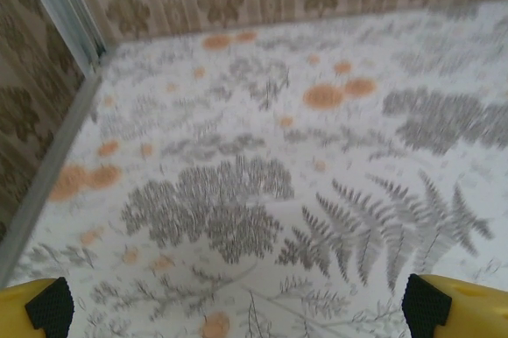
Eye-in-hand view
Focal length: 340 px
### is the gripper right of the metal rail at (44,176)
yes

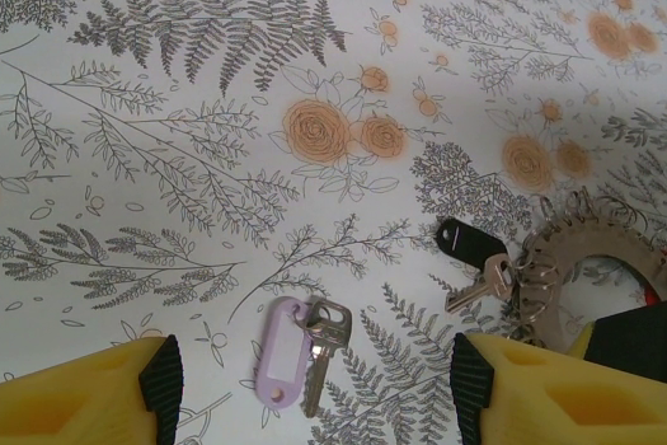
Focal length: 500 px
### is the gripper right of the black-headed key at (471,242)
no

